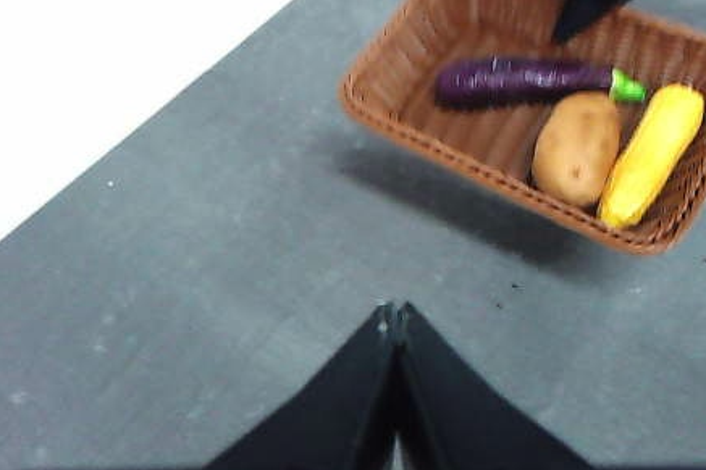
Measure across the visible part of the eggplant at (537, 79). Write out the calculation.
Physical size ≈ 17.2 cm
Edge pixels: (436, 84), (628, 76)
Size in pixels = √((628 - 436)² + (84 - 76)²) = 192 px
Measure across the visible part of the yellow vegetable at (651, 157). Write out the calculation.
Physical size ≈ 3.6 cm
Edge pixels: (629, 145), (671, 169)
Size in pixels = √((671 - 629)² + (169 - 145)²) = 48 px
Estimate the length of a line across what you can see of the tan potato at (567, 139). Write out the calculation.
Physical size ≈ 6.4 cm
Edge pixels: (541, 129), (615, 159)
Size in pixels = √((615 - 541)² + (159 - 129)²) = 80 px
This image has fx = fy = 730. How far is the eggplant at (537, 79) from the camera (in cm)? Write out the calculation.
Distance = focal length × physical size / size in pixels = 730 × 17.2 / 192 = 65.4 cm
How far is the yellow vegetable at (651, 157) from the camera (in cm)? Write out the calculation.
Distance = focal length × physical size / size in pixels = 730 × 3.6 / 48 = 54.8 cm
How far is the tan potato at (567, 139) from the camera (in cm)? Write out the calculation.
Distance = focal length × physical size / size in pixels = 730 × 6.4 / 80 = 58.4 cm
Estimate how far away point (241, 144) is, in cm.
84.9
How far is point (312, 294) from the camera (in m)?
0.688
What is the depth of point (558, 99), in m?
0.666
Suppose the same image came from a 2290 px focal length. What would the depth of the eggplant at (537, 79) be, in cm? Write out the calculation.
Distance = focal length × physical size / size in pixels = 2290 × 17.2 / 192 = 205.1 cm
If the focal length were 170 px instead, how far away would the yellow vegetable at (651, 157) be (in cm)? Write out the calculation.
Distance = focal length × physical size / size in pixels = 170 × 3.6 / 48 = 12.8 cm
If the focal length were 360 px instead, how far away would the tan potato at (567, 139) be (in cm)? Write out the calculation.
Distance = focal length × physical size / size in pixels = 360 × 6.4 / 80 = 28.8 cm
